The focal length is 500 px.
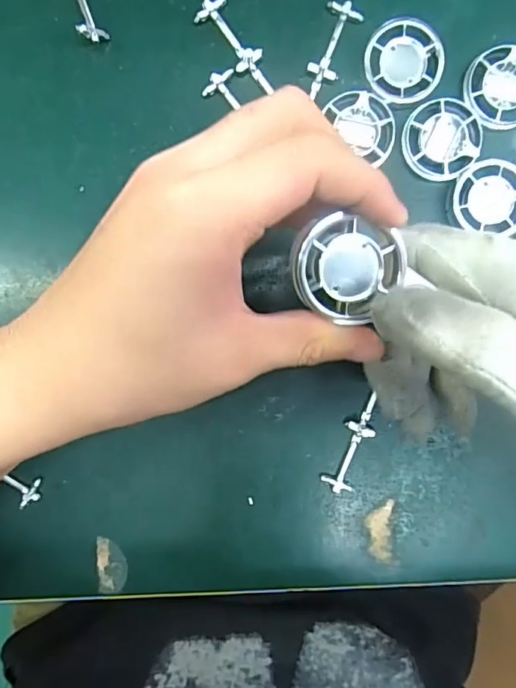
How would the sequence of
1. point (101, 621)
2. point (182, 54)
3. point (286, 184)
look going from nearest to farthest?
point (286, 184)
point (182, 54)
point (101, 621)

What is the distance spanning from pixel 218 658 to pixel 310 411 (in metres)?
0.198

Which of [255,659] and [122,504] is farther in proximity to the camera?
[255,659]

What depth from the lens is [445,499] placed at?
26.9cm

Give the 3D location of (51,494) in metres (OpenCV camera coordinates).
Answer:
(-0.110, 0.080, 0.265)

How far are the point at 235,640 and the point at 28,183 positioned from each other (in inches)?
12.49

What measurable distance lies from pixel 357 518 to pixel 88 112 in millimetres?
255

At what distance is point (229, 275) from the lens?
0.487 feet

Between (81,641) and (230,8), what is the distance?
44.6cm

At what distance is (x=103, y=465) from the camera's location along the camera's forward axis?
261 mm

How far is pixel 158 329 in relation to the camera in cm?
14.9

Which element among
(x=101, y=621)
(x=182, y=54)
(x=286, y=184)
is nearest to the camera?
(x=286, y=184)

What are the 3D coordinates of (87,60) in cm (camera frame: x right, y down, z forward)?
(-8.6, -14.4, 25.2)

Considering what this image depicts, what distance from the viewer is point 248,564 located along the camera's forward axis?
0.880 ft

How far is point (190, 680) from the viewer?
0.324 meters

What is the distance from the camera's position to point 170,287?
0.145 meters

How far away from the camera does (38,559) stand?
0.267 meters

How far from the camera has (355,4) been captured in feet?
0.818

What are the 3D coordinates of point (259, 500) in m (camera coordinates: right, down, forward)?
(0.001, 0.084, 0.266)

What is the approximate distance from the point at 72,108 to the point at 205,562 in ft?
0.815

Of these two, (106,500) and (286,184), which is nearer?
(286,184)

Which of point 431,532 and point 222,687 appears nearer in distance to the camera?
point 431,532

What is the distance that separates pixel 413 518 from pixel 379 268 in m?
0.159
